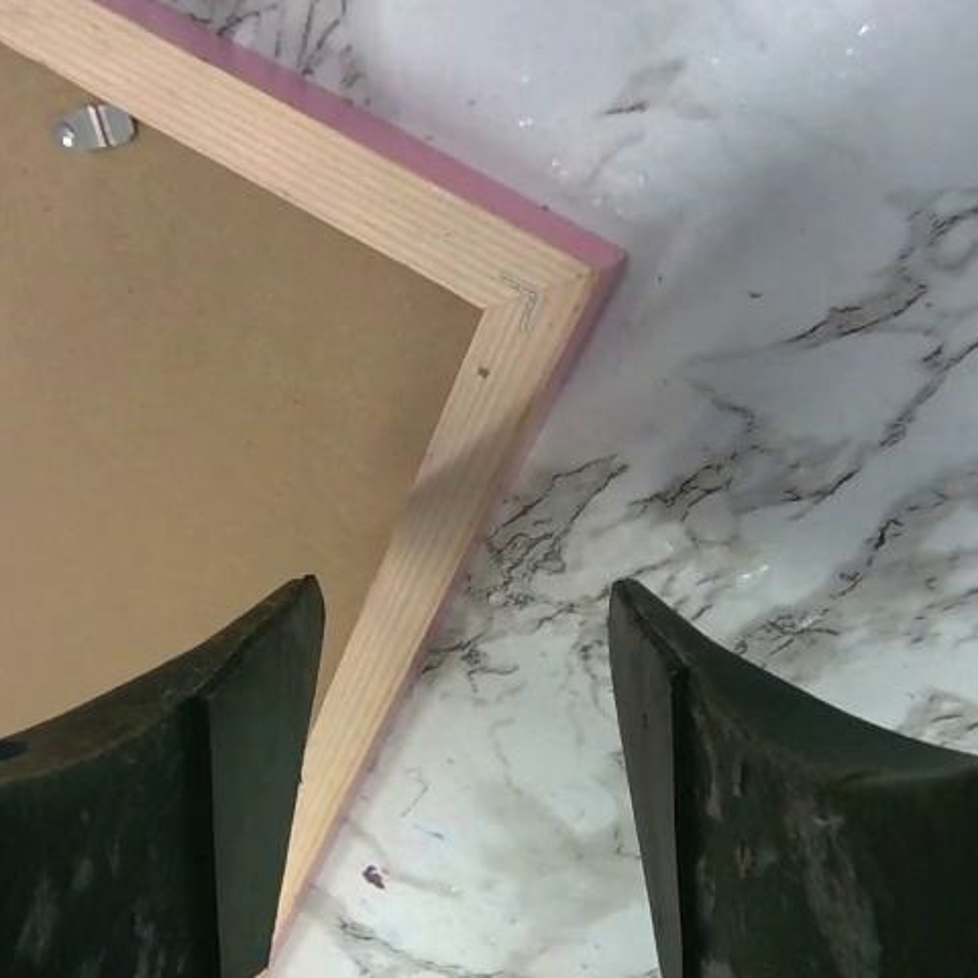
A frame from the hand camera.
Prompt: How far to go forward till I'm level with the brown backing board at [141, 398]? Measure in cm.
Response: about 6 cm

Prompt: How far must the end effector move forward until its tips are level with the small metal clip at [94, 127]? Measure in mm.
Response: about 79 mm

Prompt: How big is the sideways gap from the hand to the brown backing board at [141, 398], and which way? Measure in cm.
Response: left 8 cm

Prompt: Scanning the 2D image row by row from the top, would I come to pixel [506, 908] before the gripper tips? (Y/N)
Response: N

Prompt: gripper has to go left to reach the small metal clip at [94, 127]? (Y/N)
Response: Y

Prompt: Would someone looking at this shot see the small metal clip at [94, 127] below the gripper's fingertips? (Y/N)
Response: N

